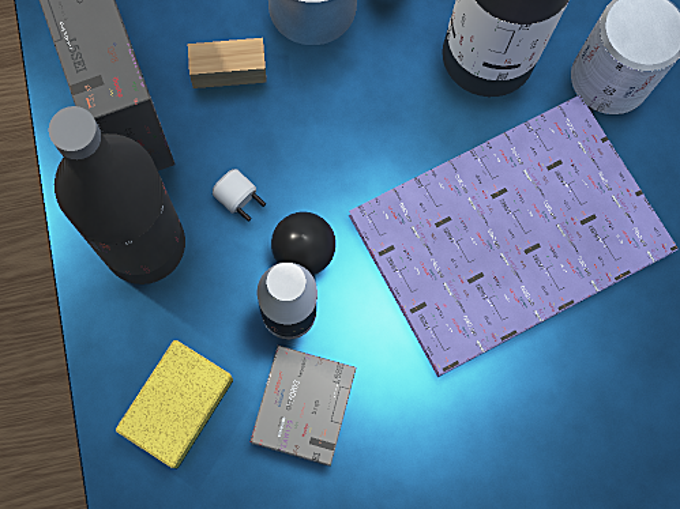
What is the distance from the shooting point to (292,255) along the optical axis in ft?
2.944

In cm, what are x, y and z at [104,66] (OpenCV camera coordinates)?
(-18.4, -14.7, 81.0)

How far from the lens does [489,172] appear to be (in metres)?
0.956

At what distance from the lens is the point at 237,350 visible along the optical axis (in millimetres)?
928

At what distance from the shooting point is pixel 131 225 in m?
0.761

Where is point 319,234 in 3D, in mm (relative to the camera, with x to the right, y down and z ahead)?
(-17, -17, 899)

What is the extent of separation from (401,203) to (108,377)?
300mm

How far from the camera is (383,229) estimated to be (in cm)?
94.1

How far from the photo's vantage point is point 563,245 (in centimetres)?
94.2

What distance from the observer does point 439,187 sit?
0.951m

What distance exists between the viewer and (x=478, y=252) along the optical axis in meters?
0.939

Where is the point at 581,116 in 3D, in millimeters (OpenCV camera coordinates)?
(220, -127, 971)

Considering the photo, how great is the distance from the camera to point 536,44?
2.910 feet
